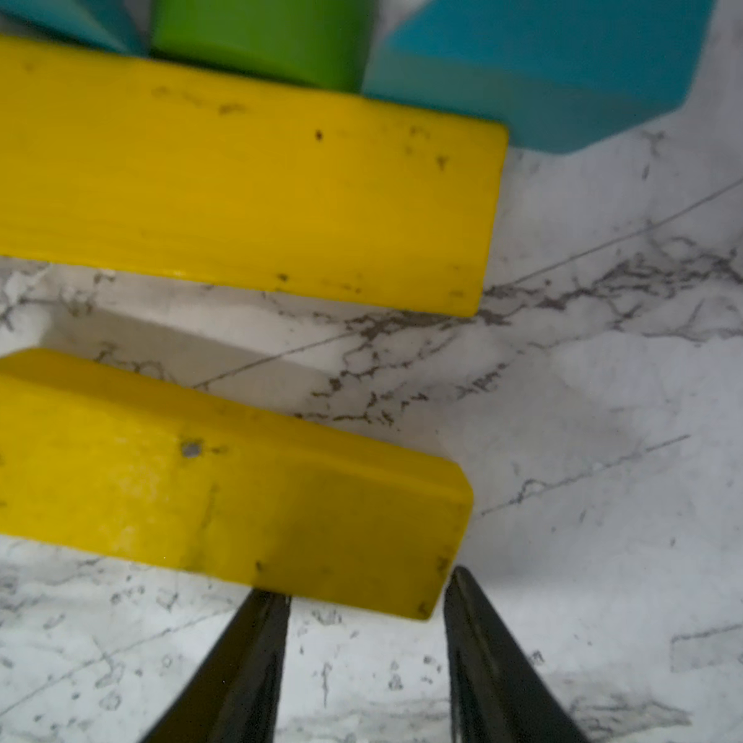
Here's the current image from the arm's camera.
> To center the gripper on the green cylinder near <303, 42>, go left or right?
left
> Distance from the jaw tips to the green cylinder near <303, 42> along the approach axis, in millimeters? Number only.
11
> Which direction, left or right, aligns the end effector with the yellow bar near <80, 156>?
left
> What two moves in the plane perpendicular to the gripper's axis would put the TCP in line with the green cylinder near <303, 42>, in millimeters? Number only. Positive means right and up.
(-10, 100)
